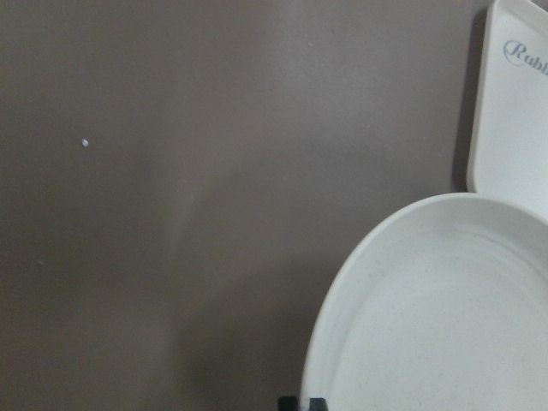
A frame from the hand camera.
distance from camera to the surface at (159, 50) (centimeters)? The surface at (159, 50) sits about 20.6 centimeters away.
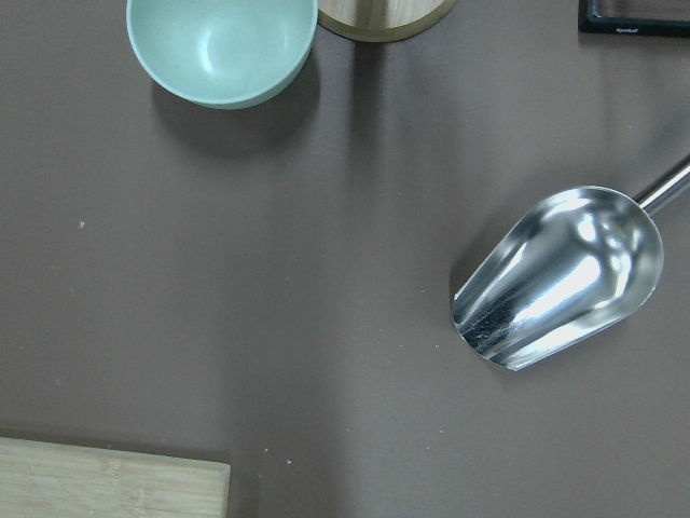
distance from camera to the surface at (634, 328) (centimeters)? The surface at (634, 328) sits about 37.6 centimeters away.
